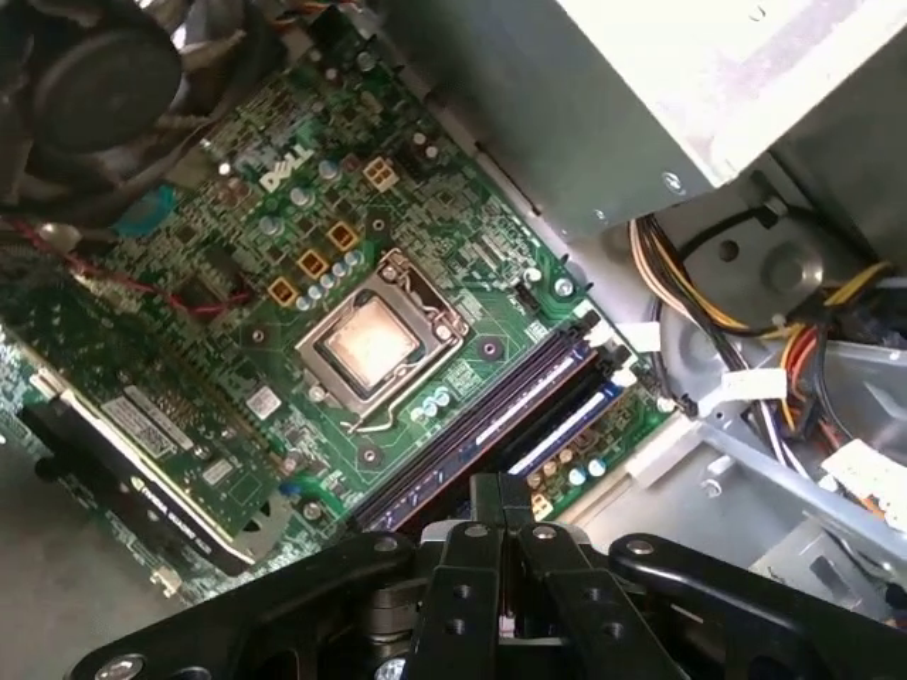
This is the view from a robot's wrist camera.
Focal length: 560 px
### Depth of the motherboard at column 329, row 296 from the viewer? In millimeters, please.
254 millimeters.

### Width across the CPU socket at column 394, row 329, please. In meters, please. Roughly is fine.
0.07 meters.

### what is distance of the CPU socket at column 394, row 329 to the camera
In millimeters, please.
251 millimeters.

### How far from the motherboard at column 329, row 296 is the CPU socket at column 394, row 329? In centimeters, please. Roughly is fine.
3 centimeters.

